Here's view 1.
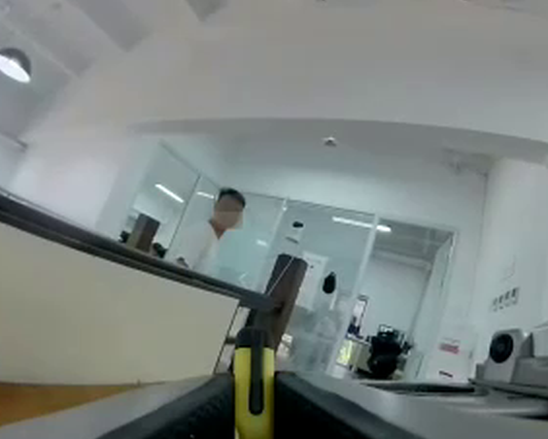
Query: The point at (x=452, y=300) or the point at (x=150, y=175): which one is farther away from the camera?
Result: The point at (x=150, y=175).
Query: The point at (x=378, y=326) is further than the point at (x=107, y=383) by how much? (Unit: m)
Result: ~3.39m.
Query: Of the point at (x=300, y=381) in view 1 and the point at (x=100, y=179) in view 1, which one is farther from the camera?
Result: The point at (x=100, y=179) in view 1.
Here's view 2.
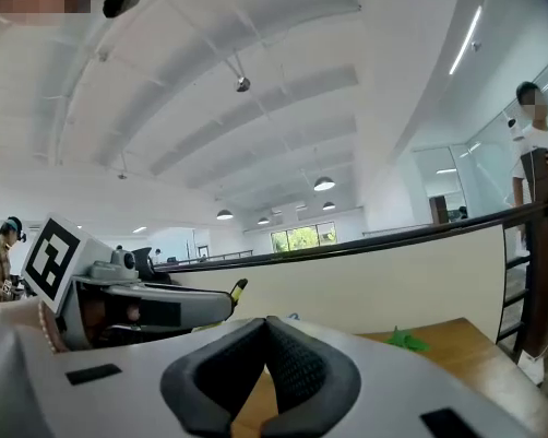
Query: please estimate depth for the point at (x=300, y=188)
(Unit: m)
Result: ~5.65m.
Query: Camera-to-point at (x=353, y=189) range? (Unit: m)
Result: ~5.23m.
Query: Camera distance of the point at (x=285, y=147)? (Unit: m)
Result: ~3.99m.
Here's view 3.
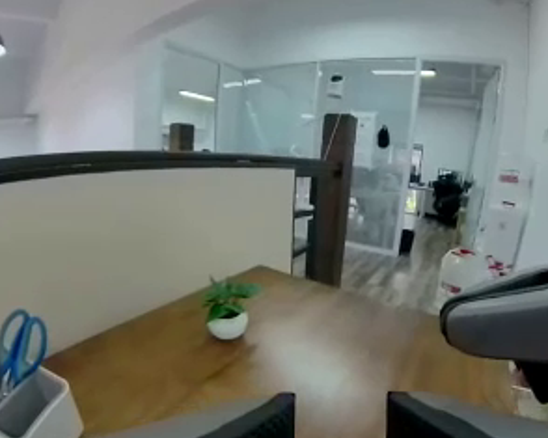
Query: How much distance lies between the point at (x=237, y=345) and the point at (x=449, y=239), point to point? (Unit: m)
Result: ~4.42m.
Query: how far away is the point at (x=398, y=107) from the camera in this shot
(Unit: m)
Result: ~2.96m.
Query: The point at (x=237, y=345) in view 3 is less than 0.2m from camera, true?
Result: No.
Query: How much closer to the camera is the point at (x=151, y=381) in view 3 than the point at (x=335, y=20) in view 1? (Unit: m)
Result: 1.79m.
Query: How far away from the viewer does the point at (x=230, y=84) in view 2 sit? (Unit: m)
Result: ~2.30m.
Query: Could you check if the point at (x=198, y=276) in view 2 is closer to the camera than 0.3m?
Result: No.
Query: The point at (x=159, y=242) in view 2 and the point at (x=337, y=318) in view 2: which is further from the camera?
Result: The point at (x=159, y=242) in view 2.
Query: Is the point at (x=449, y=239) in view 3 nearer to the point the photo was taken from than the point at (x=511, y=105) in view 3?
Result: No.
